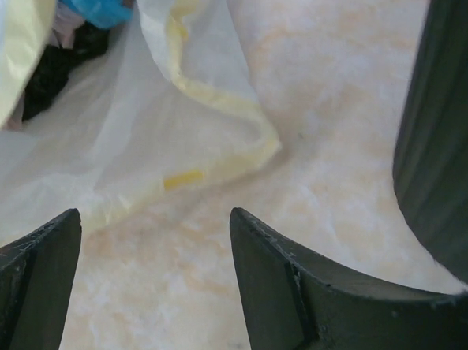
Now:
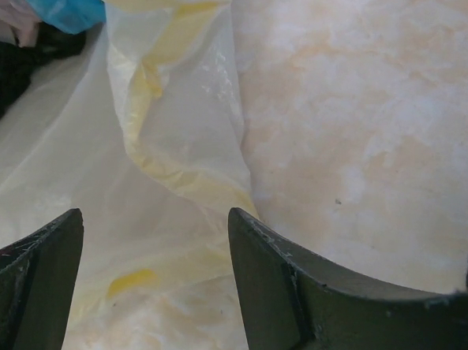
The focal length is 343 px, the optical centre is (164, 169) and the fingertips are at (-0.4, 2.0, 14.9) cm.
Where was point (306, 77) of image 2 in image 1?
[271, 54]
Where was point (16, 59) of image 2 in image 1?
[58, 61]
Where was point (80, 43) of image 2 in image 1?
[104, 45]
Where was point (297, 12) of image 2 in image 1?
[262, 11]
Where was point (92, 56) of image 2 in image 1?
[114, 53]
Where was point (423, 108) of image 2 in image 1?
[357, 63]
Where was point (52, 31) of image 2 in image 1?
[85, 35]
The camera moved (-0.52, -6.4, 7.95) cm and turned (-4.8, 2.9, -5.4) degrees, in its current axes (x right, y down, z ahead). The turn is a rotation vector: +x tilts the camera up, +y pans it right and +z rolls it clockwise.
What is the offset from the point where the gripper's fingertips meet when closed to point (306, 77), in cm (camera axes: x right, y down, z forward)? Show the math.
Same point in image 1: (271, 54)
Lens distortion: small
With the camera's turn undone = (271, 54) rotated by (4.8, -2.9, 5.4) degrees = (267, 33)
Parallax in y = 33 - 77 = -44 px
Pixels from centre = 33 - 169 = -136 px
Depth = (focal length * move down - pixels from centre * move ahead) / parallax = (343 * (-6.4) - (-136) * 7.95) / (-44) = (-2195.2 - (-1081.2)) / (-44) = -1114 / (-44) = 25.3 cm
Right of the camera ≈ 10.6 cm
Down from the camera ≈ -6.8 cm
From the fingertips = (right, down, depth) - fingertips = (10.6, -6.8, 25.3) - (-0.4, 2.0, 14.9) = (11.0, -8.8, 10.4) cm
Is that point where the fingertips would close? no
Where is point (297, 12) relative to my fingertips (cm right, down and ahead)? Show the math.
Same point in image 1: (262, 11)
Lens distortion: small
With the camera's turn undone = (262, 11) rotated by (4.8, -2.9, 5.4) degrees = (263, -13)
Parallax in x = 263 - 297 = -34 px
Pixels from centre = 263 - 164 = 99 px
Depth = (focal length * move right - pixels from centre * move ahead) / parallax = (343 * (-0.52) - 99 * 7.95) / (-34) = (-178.36 - 787.05) / (-34) = -965.41 / (-34) = 28.4 cm
Right of the camera ≈ 11.2 cm
Down from the camera ≈ -13.2 cm
From the fingertips = (right, down, depth) - fingertips = (11.2, -13.2, 28.4) - (-0.4, 2.0, 14.9) = (11.6, -15.2, 13.5) cm
Is that point where the fingertips would close? no
